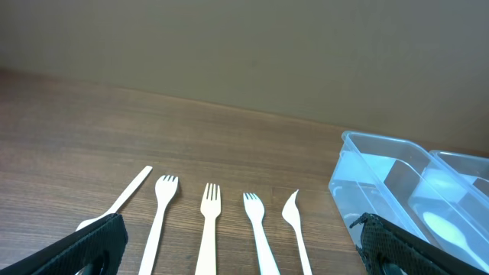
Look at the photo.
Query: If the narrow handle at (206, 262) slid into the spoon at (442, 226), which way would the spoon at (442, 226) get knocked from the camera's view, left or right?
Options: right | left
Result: right
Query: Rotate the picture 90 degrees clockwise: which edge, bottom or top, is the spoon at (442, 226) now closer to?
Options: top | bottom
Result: bottom
